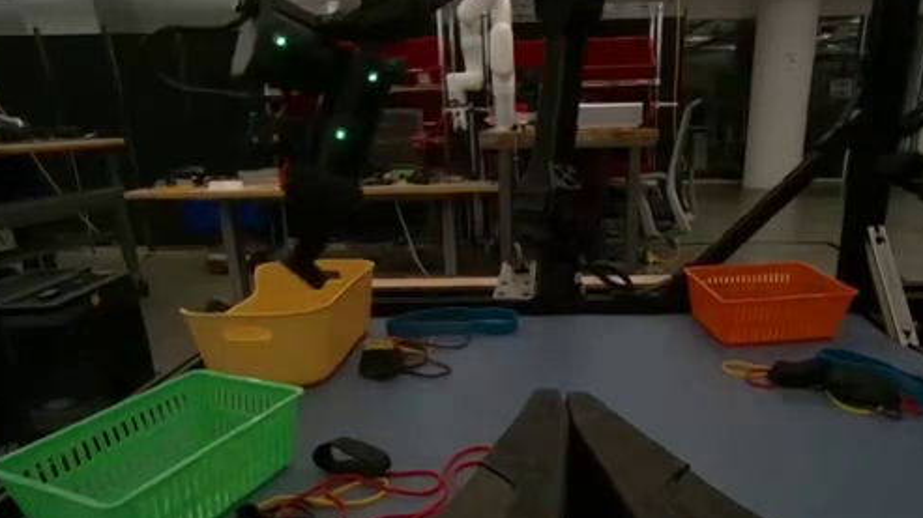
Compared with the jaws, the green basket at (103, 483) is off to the left.
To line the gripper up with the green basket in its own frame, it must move 7 inches down.
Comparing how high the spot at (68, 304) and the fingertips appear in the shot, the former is higher.
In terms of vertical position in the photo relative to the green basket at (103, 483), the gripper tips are further up.
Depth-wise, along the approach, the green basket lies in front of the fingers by 10 inches.
